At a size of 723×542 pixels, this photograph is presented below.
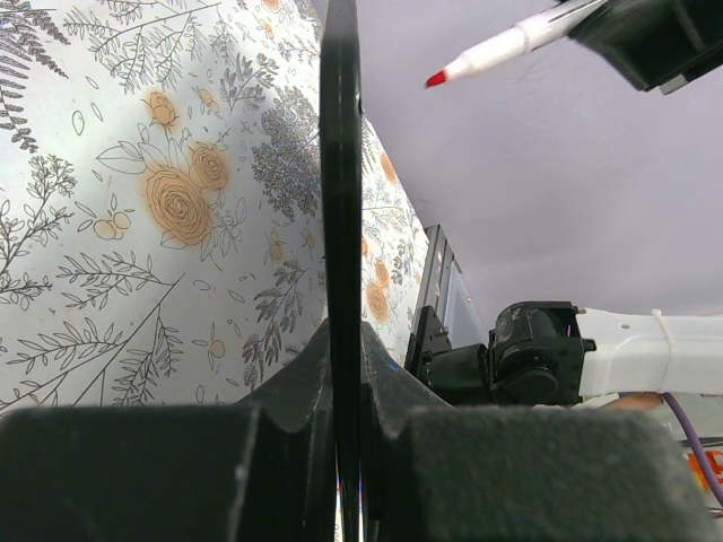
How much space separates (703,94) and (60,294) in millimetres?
644

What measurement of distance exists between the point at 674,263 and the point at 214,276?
0.660m

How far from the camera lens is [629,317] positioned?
0.366m

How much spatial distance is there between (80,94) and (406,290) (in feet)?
1.156

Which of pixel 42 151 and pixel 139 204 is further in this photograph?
pixel 139 204

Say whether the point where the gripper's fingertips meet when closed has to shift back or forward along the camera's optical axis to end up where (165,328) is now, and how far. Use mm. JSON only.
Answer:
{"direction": "forward", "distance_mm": 51}

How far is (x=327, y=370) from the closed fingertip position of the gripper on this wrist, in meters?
0.051

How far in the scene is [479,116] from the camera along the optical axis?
0.565m

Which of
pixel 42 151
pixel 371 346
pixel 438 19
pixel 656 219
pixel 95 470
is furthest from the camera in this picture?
pixel 656 219

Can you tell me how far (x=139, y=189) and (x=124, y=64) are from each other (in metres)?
0.070

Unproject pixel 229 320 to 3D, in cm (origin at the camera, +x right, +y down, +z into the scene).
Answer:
(-6.6, 2.4, 23.7)

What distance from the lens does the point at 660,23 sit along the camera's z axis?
16.0 cm

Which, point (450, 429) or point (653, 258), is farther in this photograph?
point (653, 258)

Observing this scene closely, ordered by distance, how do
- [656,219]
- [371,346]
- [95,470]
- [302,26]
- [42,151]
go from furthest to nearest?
[656,219], [302,26], [42,151], [371,346], [95,470]

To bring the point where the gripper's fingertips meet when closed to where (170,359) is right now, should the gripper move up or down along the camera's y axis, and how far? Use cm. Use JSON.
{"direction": "down", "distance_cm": 2.0}

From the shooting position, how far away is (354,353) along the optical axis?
82mm

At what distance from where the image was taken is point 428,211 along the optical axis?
66.0 centimetres

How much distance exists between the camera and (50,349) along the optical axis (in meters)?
0.155

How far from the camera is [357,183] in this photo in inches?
2.47

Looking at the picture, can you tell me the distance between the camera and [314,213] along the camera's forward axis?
13.98 inches

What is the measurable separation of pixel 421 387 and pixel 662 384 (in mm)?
348

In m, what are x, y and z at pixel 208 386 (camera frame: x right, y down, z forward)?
(-0.069, 0.053, 0.211)

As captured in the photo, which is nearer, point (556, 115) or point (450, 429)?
point (450, 429)

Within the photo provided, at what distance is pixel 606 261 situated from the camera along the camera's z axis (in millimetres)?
646

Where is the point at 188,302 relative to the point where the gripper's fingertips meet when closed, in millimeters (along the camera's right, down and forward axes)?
(-79, -5, 66)

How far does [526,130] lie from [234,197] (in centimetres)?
43.6

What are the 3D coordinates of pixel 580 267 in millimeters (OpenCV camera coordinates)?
(341, -12, 660)
